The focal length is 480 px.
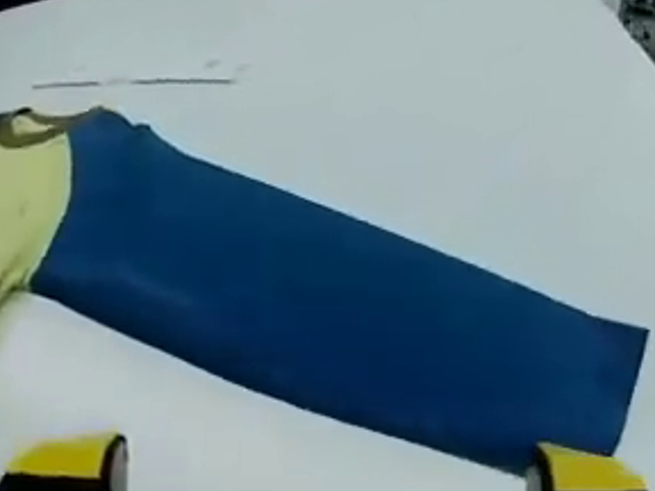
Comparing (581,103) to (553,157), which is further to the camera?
(581,103)

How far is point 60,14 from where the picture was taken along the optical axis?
821 mm

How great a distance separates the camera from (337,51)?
46.9cm

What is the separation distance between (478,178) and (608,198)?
0.288ft

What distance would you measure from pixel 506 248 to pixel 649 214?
0.364ft

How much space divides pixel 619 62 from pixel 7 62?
870 mm

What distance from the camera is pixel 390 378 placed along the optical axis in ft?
0.62

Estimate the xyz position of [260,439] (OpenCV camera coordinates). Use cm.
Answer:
(-2.6, 7.7, 17.6)

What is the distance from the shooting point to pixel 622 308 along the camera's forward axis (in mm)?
206

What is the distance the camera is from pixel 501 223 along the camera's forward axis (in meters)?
0.26

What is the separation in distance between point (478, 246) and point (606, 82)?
0.29m

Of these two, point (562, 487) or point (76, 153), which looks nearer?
point (562, 487)

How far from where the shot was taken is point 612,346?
0.19m

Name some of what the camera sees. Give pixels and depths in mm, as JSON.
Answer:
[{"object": "blue sleeve", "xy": [330, 321], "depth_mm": 215}, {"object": "white table", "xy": [478, 94], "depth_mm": 380}]

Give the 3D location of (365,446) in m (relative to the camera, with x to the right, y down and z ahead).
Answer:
(0.014, 0.077, 0.172)

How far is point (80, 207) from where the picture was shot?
284 mm

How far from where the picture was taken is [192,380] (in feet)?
0.65

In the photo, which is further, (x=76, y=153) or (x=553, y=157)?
(x=76, y=153)
